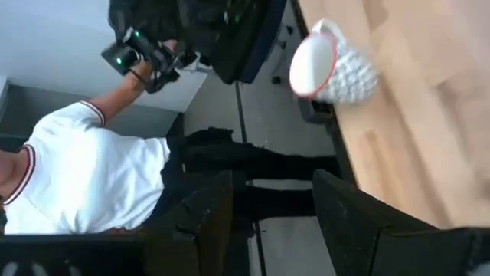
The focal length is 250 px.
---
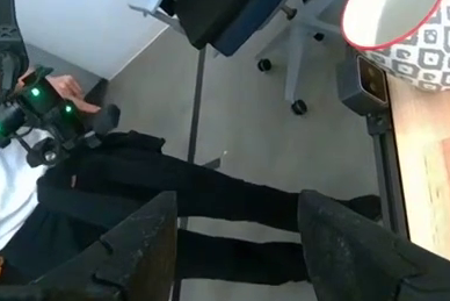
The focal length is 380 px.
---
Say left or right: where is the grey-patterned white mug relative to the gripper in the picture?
Right.
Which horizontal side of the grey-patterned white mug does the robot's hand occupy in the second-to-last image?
Left.
